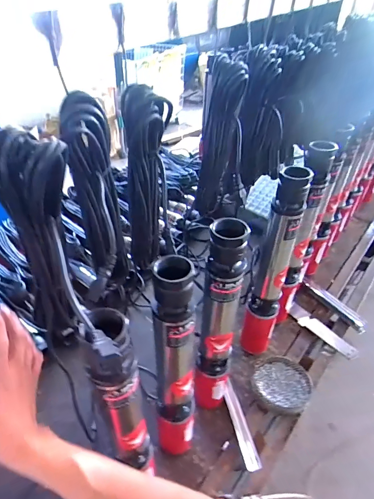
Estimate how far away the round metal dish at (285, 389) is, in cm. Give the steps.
Edges: (250, 385), (312, 385)
Actual size ~ 16.0 cm
Size in the image = 312 - 250 = 62 px
Focal length ~ 330 px
Distance = focal length * actual size / size in the image = 330 * 16.0 / 62 = 85.2 cm
